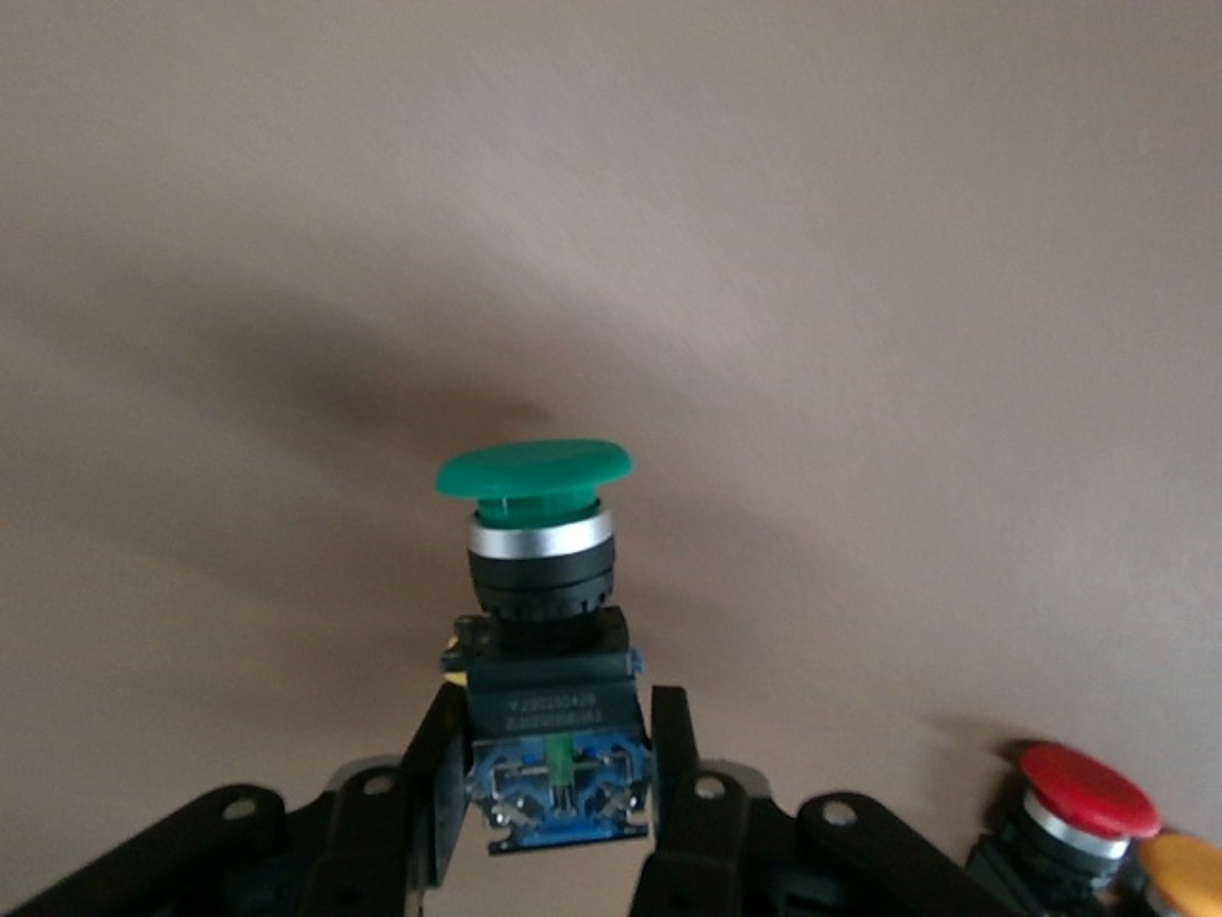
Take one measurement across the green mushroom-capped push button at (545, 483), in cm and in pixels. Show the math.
Real size ≈ 3.6 cm
Edges: (444, 493), (623, 476)
Apparent size = √((623 - 444)² + (493 - 476)²) = 180 px
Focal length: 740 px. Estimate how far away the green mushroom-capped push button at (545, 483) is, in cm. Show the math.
Distance = focal length · real size / apparent size = 740 · 3.6 / 180 = 14.8 cm
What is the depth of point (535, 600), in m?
0.143
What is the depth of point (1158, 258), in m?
0.216
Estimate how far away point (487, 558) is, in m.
0.144
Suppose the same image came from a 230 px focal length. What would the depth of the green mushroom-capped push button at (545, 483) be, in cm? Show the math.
Distance = focal length · real size / apparent size = 230 · 3.6 / 180 = 4.6 cm
